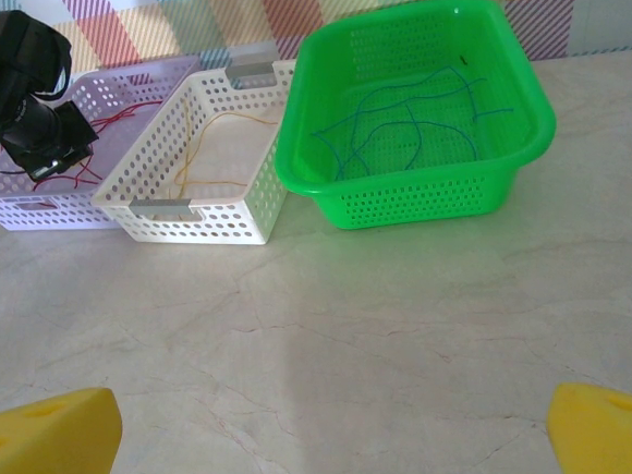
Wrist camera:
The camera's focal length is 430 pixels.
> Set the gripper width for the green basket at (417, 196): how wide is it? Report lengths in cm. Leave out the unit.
26.5
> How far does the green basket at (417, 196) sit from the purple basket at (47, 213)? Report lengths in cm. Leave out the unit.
49.6
